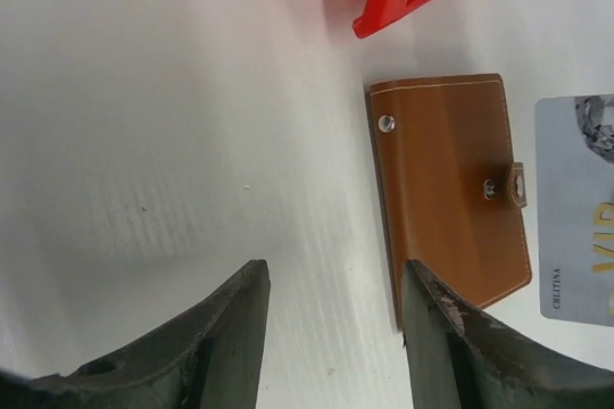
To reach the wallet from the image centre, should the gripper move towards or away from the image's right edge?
Towards
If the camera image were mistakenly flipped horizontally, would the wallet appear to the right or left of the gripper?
Left
